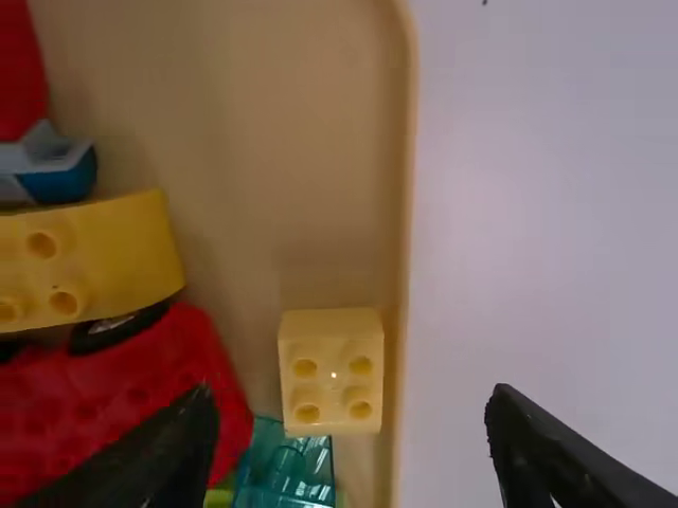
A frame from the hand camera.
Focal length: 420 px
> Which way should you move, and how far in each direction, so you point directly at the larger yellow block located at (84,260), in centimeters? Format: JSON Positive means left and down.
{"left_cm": 7.0, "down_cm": -2.5}
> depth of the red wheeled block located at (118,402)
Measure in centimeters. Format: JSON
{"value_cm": 11.5}
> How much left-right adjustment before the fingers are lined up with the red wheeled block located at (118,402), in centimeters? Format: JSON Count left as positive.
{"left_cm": 6.5}
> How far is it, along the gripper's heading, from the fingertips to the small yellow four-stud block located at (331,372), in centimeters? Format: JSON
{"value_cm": 3.0}
